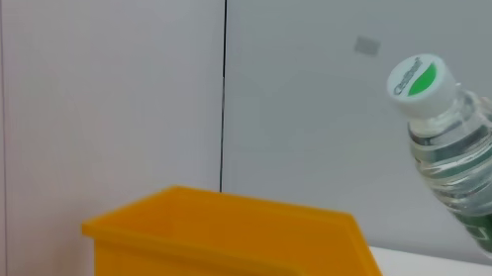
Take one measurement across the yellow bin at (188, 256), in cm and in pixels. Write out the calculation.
Real size ≈ 23.3 cm
Opposite edges: (95, 268), (377, 268)
Apparent size = 377 - 95 = 282 px
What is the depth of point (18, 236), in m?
0.519
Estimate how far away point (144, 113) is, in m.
0.679
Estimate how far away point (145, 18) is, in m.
0.665
